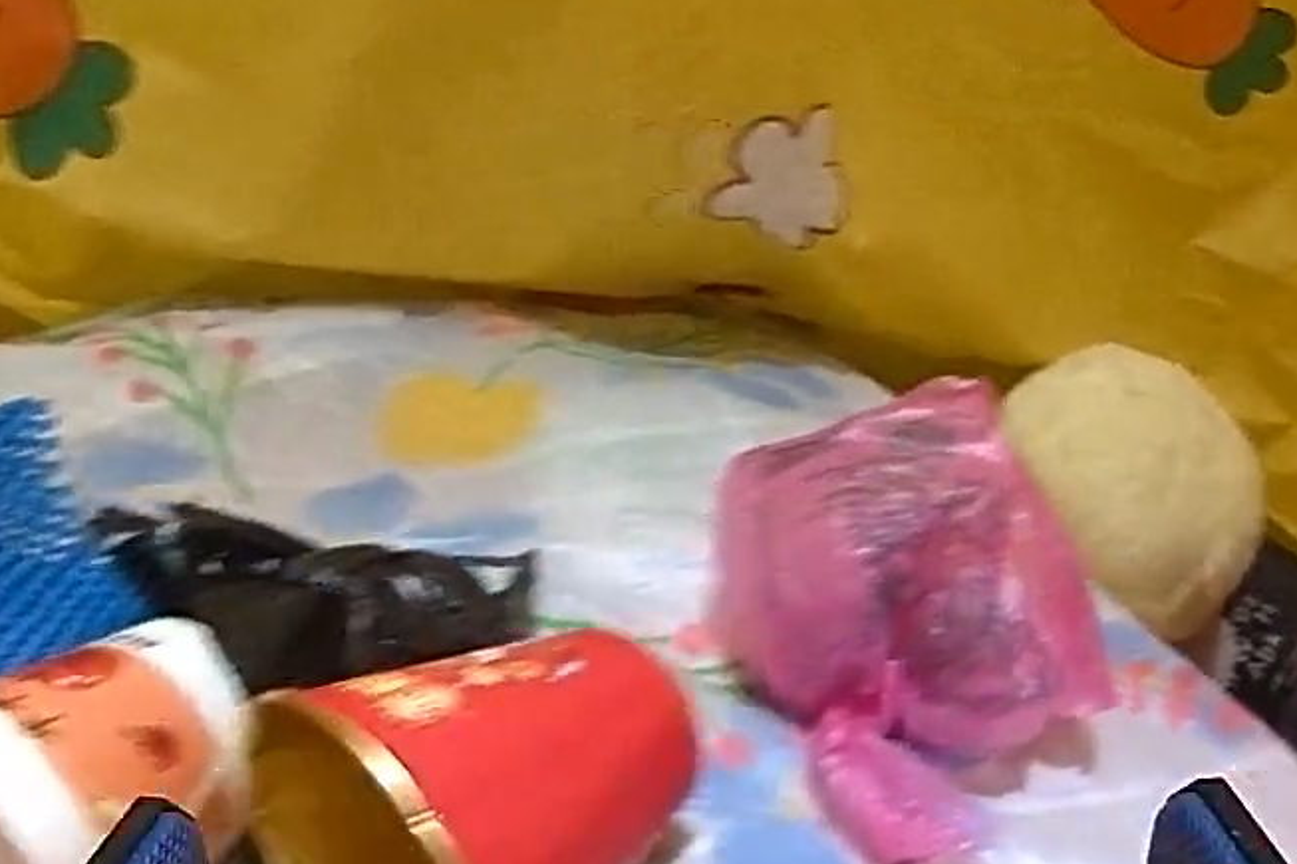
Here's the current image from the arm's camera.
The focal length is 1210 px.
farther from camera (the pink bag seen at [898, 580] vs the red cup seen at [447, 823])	The pink bag
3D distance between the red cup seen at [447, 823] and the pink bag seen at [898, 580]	140 mm
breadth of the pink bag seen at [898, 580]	94 mm
